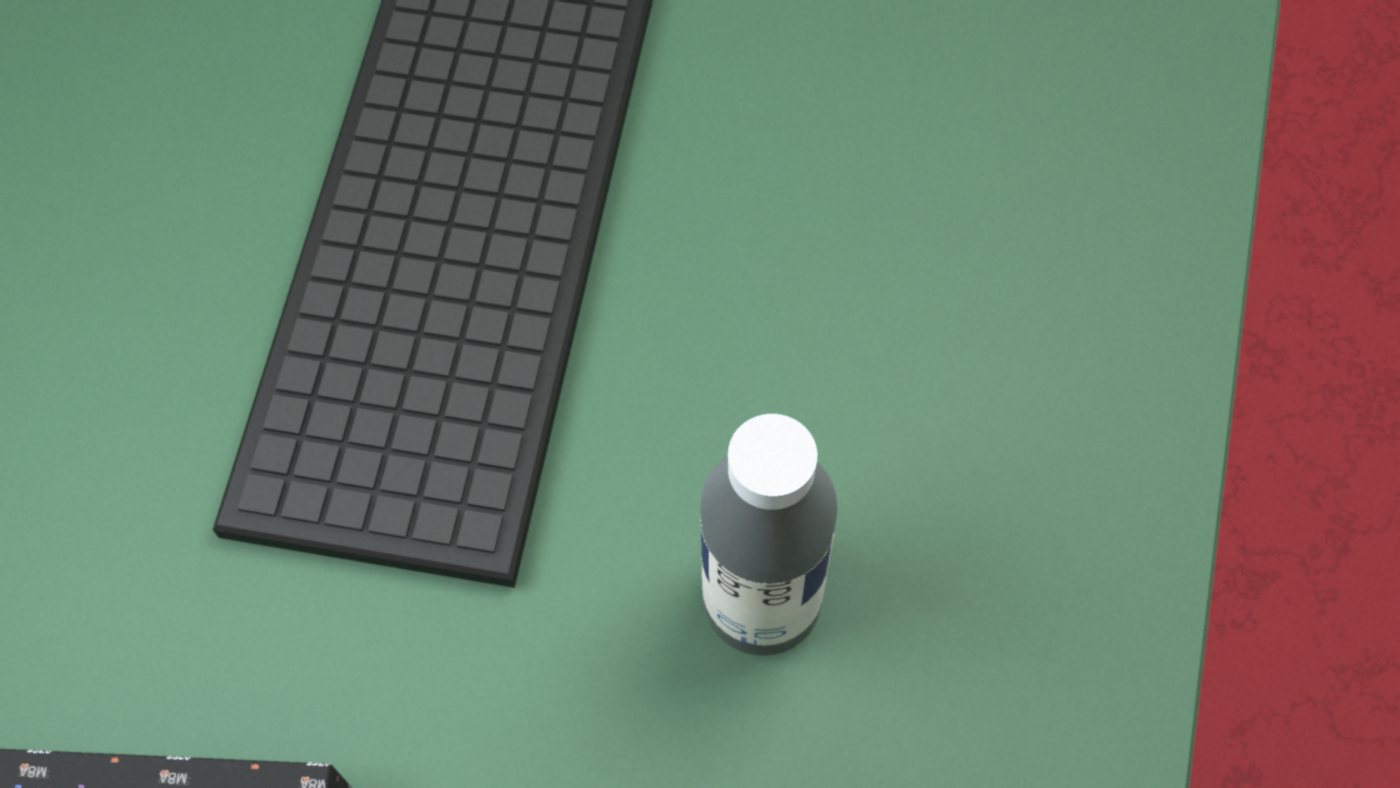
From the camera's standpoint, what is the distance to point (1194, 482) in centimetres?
73.9

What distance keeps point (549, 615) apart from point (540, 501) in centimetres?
5.2

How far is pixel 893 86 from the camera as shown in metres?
0.829

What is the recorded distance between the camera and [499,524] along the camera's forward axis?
28.19 inches

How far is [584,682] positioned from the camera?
704 mm

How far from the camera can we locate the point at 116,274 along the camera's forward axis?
2.587 ft

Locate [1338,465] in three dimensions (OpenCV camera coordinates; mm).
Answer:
(650, 73, 1739)

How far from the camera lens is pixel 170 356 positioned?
2.527 ft

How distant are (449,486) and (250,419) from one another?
95mm

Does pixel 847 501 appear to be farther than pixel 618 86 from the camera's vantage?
No

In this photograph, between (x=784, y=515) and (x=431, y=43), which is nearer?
(x=784, y=515)

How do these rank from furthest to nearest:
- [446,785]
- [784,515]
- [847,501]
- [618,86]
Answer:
[618,86] → [847,501] → [446,785] → [784,515]

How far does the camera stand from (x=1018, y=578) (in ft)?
2.367

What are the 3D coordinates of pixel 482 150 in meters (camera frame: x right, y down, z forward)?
(-0.101, -0.113, 0.795)

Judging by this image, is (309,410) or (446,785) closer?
(446,785)

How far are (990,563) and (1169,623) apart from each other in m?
0.077

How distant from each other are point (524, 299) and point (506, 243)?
0.030m

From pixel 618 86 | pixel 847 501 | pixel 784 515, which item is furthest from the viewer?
pixel 618 86

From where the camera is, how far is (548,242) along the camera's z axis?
2.539 ft

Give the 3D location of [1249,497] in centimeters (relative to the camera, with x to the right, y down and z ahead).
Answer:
(55.5, 10.5, 172.5)

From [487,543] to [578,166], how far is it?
0.188 metres

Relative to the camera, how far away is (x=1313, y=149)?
1.901 metres

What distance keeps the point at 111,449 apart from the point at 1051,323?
0.422 meters
